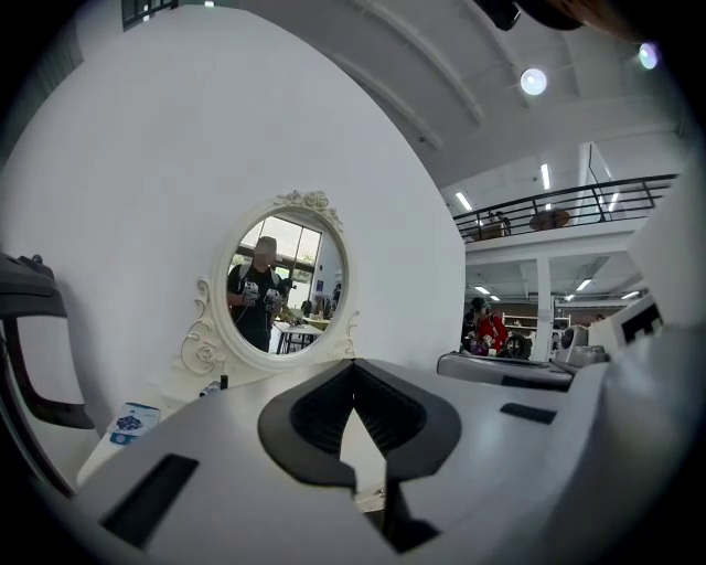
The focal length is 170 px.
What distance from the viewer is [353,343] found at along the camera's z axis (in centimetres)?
71.8

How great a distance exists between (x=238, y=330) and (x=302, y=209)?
0.497 metres

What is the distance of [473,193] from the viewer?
4143mm

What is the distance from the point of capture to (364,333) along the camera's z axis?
756mm

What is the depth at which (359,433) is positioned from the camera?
0.455m

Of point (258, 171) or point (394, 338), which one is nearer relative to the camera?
point (258, 171)

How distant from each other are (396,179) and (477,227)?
3501mm

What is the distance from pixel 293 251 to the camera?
613mm

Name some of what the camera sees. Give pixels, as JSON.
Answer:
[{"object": "oval mirror", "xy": [280, 286]}]

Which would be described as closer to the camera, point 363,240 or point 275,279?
point 275,279

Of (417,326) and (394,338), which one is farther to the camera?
(417,326)

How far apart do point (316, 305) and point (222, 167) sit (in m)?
0.632

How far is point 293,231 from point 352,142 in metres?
0.638

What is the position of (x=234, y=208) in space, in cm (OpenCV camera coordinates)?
(-39.6, -24.4, 46.6)

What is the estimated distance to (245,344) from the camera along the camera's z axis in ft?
1.579

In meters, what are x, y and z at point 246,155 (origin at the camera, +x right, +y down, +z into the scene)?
(-0.397, -0.472, 0.475)

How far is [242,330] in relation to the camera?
48.5 centimetres

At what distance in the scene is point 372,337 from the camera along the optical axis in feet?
2.575
